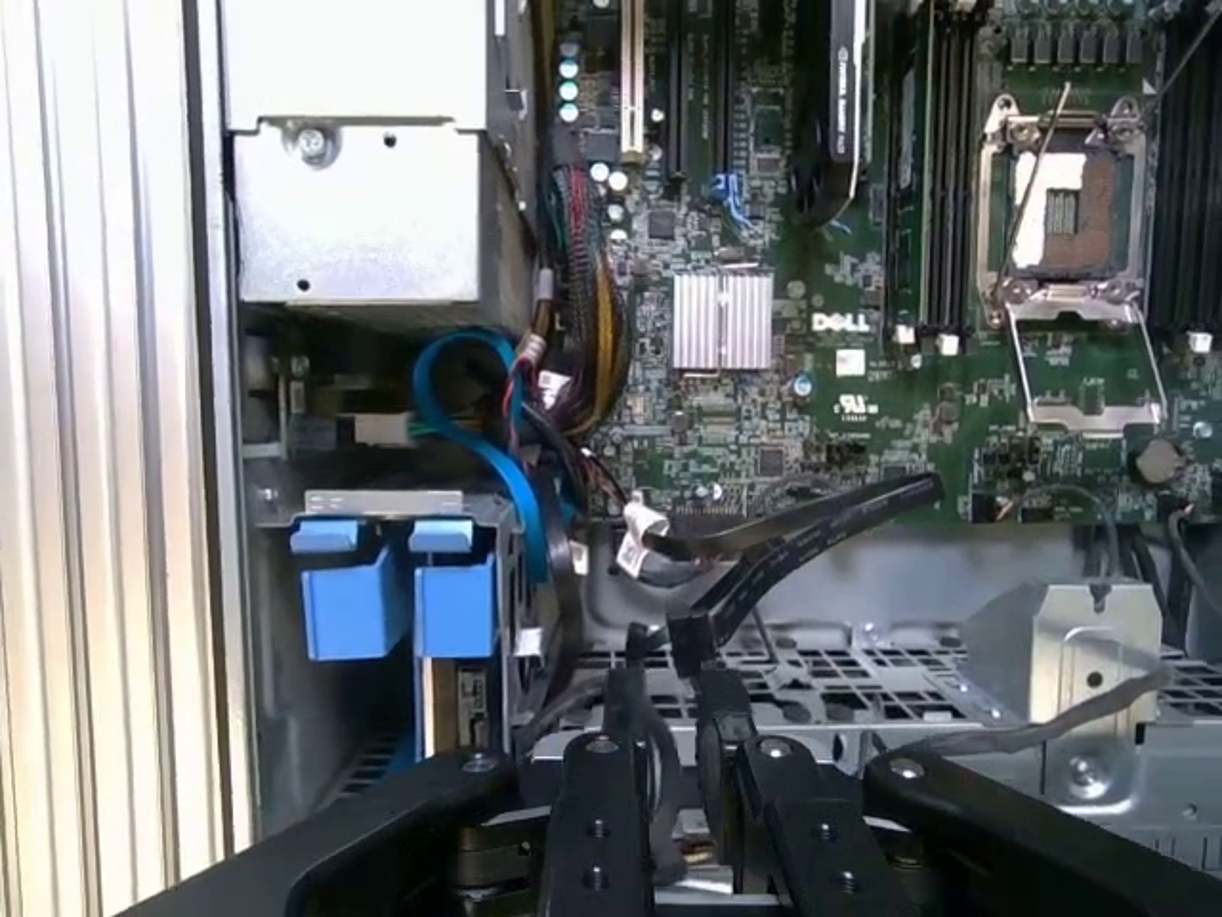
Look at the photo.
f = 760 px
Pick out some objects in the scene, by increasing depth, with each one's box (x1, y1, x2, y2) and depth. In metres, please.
1. blue plastic drive latch: [290, 520, 411, 661]; 0.211 m
2. blue plastic drive latch: [409, 520, 498, 659]; 0.211 m
3. multicolored wire bundle: [546, 162, 632, 439]; 0.264 m
4. silver metal bracket: [962, 581, 1161, 806]; 0.275 m
5. black memory slot: [664, 0, 691, 181]; 0.324 m
6. black memory slot: [710, 0, 737, 174]; 0.326 m
7. black memory slot: [941, 19, 978, 334]; 0.329 m
8. corrugated metal panel: [672, 273, 773, 371]; 0.333 m
9. silver metal bracket: [976, 94, 1167, 437]; 0.338 m
10. green motherboard: [558, 0, 1222, 523]; 0.340 m
11. corrugated metal panel: [0, 0, 225, 917]; 0.370 m

